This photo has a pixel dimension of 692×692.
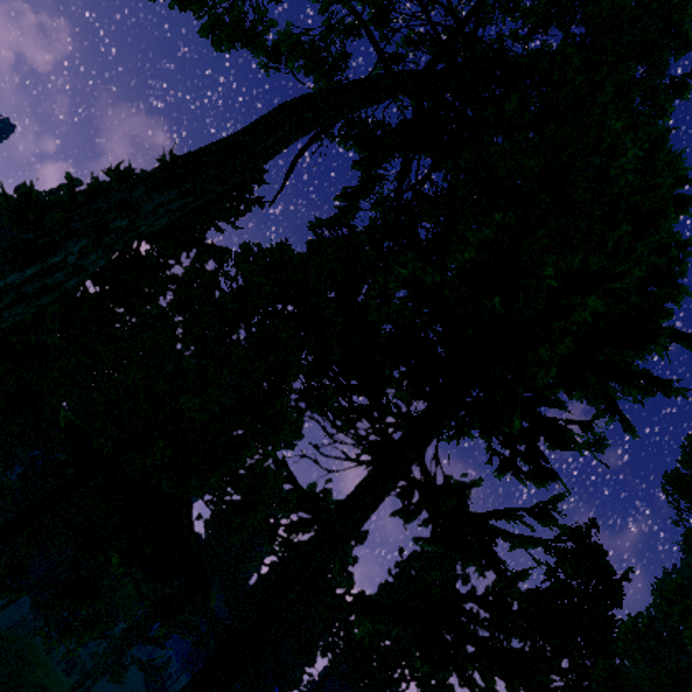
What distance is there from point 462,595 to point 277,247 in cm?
1618

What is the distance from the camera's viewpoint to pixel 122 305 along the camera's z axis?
18356 millimetres

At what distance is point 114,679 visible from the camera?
257 feet

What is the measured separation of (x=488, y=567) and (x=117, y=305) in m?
20.6

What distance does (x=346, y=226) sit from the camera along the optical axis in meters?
24.4

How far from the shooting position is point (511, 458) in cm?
3182

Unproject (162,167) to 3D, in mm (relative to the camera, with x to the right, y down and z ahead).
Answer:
(-4314, -4296, 12835)

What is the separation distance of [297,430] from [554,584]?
14619mm

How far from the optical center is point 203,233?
782 inches

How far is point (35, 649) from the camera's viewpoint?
6578 centimetres

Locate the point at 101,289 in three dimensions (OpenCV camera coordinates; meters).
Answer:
(-7.92, -1.95, 18.28)

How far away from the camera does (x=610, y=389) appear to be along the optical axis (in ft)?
78.0

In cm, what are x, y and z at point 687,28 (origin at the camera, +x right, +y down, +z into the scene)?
(1576, -1464, 2158)

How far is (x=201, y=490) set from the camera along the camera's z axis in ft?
53.5

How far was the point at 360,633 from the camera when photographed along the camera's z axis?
1945cm
